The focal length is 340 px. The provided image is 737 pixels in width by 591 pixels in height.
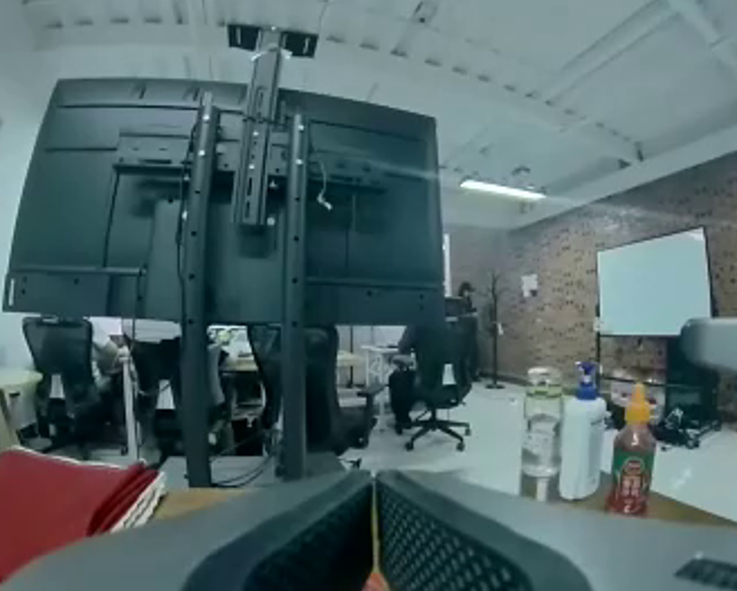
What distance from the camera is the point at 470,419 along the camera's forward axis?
3526 mm

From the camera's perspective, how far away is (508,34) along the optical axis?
208.3cm

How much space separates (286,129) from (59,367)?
2.382 metres

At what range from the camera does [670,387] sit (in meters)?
2.687

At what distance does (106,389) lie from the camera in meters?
2.178

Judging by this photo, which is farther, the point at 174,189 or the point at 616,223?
the point at 616,223

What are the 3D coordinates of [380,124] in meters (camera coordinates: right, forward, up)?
(0.041, 1.071, 0.570)

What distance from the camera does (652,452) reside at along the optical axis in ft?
1.188

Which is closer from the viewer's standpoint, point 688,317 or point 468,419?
point 688,317

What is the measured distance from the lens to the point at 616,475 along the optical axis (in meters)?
0.377

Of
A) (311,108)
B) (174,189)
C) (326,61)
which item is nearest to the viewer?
(174,189)

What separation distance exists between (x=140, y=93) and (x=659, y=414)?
445.3 cm

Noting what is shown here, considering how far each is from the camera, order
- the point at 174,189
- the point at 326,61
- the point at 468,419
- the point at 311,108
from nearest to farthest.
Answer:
the point at 174,189, the point at 311,108, the point at 326,61, the point at 468,419

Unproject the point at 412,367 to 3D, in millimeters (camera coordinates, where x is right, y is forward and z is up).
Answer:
(388, 2977, -639)

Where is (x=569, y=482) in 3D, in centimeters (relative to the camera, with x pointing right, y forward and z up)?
(30.9, 44.2, -28.7)

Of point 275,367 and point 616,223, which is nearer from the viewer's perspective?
point 275,367

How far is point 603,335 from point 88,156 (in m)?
4.365

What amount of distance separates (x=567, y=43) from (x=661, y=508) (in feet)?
10.032

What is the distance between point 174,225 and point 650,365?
13.753 feet

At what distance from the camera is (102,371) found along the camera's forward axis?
220.9 centimetres

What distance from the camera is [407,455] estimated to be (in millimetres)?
2607

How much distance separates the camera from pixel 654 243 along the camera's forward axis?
2784 mm

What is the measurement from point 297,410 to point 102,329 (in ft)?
8.119
